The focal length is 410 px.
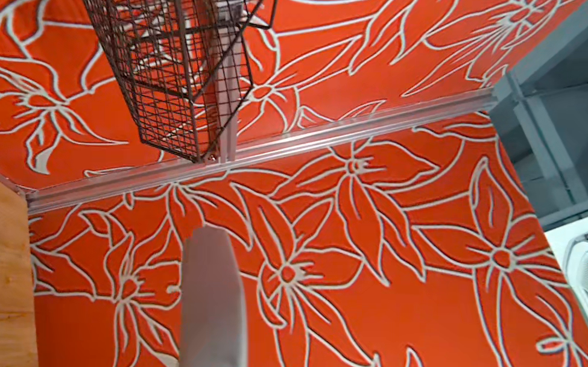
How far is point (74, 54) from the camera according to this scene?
454mm

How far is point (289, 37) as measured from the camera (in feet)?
1.855

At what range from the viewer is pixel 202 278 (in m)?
0.066

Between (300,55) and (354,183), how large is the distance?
317mm

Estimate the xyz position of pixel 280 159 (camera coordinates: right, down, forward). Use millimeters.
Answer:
(-34, -45, 849)

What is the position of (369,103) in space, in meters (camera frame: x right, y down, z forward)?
(0.131, -0.138, 0.833)

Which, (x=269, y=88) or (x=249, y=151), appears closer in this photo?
(x=269, y=88)

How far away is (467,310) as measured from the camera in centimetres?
80.5

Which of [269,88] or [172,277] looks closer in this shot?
[269,88]

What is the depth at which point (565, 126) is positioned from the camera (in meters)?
2.862

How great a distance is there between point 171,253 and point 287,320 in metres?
0.247

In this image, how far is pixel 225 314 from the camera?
63 millimetres

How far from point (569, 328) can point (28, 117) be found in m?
0.951

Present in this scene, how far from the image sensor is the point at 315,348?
0.739 meters

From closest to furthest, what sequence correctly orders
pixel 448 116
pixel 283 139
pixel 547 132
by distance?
pixel 283 139, pixel 448 116, pixel 547 132

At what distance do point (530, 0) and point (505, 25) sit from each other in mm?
49

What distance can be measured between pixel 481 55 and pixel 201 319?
830 millimetres

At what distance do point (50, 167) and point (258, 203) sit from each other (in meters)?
0.398

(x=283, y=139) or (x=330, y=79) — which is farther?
(x=283, y=139)

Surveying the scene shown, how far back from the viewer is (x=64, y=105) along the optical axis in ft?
1.726

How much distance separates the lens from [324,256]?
2.611ft

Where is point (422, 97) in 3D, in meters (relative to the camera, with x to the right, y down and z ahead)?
(0.234, -0.154, 0.884)

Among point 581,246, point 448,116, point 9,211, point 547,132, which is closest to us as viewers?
point 9,211
